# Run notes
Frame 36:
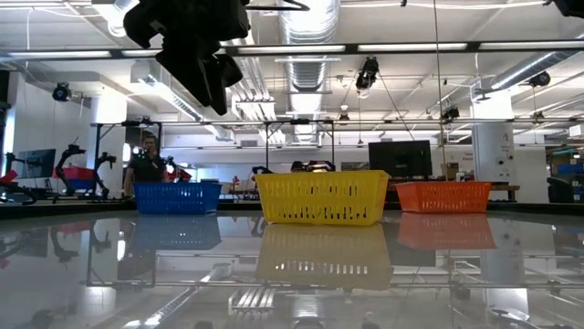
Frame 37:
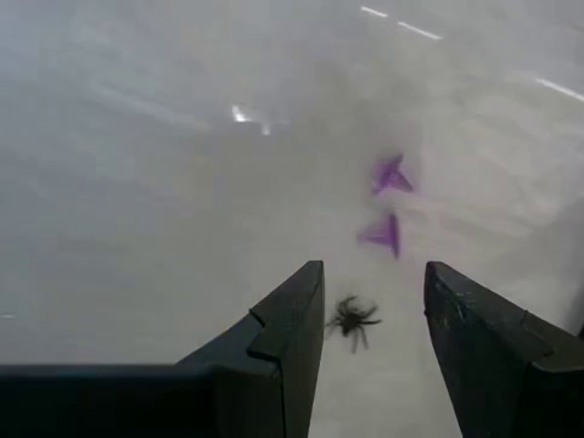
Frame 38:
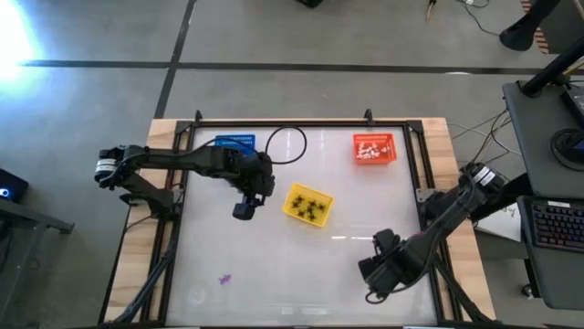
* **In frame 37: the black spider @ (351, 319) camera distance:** 223 mm.
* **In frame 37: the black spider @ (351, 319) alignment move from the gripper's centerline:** Left 8 mm, down 76 mm.
